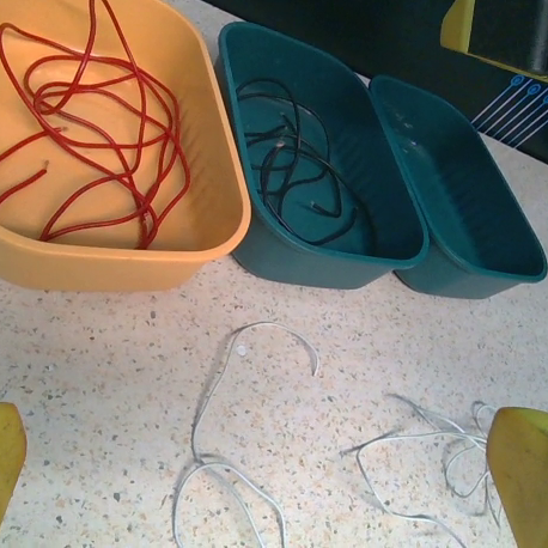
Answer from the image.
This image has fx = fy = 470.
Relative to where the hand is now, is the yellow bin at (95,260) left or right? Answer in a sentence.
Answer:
That's left.
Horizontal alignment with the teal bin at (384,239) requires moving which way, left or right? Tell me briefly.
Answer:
Right!
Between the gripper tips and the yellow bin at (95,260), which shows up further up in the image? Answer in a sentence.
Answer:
In the image, the yellow bin at (95,260) appears further up.
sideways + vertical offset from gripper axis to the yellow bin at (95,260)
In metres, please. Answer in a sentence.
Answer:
You'd move 0.078 m to the left and 0.031 m down.
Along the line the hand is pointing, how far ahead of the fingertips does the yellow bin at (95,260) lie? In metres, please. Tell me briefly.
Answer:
Looks like 0.134 m.
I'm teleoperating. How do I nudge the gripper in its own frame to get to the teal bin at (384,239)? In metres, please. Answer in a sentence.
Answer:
The TCP reaches the teal bin at (384,239) after a tool-frame translation of 0.111 m to the right, 0.093 m down and 0.299 m forward.
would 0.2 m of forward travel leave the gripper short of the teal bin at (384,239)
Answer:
yes
